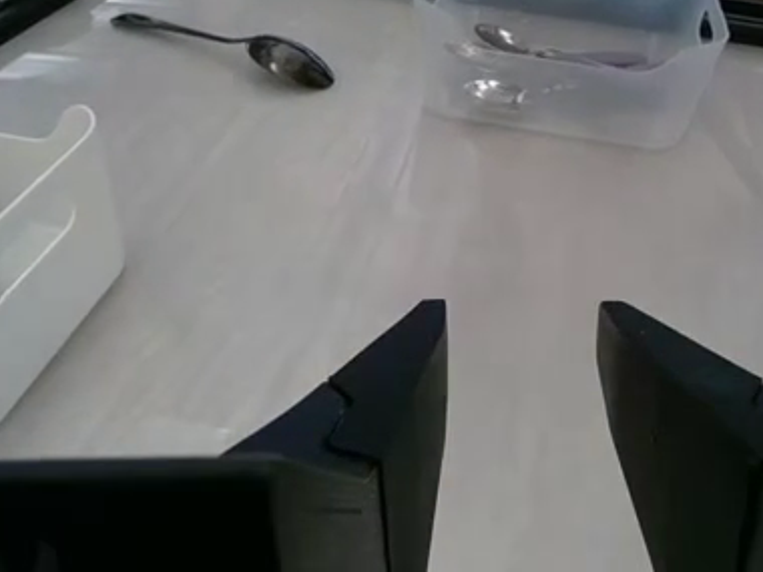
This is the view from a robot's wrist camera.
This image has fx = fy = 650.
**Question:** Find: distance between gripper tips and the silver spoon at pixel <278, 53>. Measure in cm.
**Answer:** 42.1 centimeters

